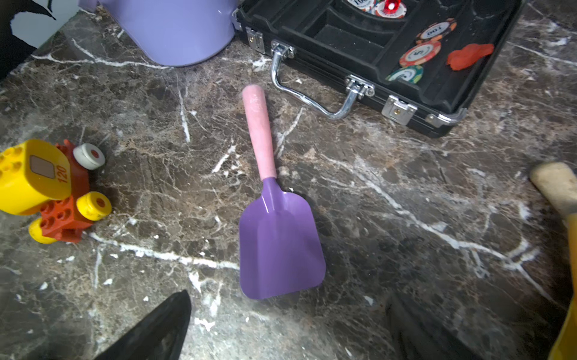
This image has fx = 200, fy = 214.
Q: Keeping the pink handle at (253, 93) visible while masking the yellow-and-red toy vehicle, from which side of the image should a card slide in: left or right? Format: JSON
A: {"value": "left"}
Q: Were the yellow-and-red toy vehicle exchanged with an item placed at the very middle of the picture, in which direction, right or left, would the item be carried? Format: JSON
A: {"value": "left"}
